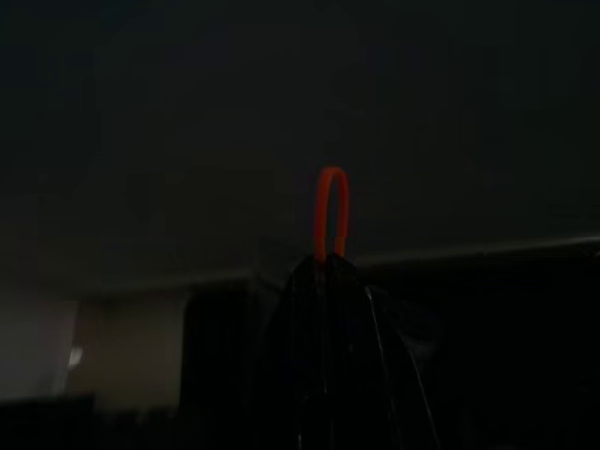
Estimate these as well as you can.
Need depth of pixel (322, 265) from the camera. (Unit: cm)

10.6

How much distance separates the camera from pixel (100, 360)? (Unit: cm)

77.7

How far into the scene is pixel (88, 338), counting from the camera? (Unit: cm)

79.0

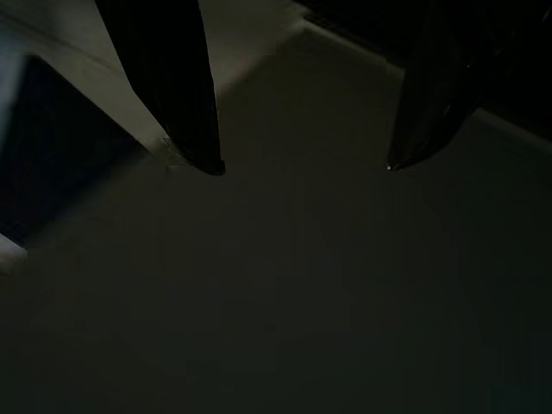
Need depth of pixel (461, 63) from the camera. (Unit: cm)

6.8

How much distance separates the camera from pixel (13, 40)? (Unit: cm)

85.9

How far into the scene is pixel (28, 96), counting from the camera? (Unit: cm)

90.7

